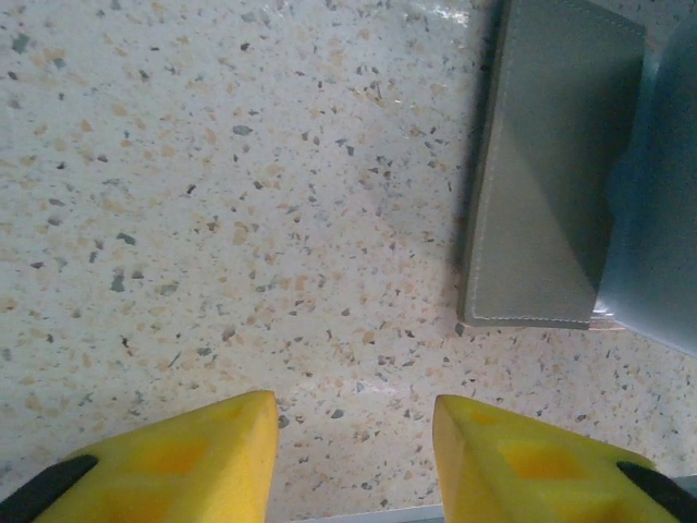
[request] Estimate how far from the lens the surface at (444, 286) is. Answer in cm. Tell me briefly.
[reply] 13.4 centimeters or so.
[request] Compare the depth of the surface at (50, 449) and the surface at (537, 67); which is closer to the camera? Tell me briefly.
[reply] The surface at (50, 449) is nearer.
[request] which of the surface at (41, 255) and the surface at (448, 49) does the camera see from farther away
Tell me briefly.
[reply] The surface at (448, 49) is the more distant one.
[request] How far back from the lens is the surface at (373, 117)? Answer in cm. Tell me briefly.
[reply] I'd estimate 11.8 centimeters.
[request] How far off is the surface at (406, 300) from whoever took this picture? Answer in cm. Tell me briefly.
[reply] Approximately 13.0 centimeters.
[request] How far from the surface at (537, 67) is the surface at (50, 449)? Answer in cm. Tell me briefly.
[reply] It comes to 16.9 centimeters.
